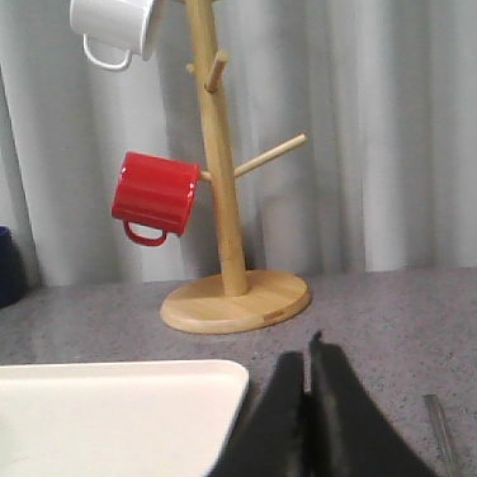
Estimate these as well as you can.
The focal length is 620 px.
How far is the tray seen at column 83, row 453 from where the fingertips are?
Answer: about 33.6 cm
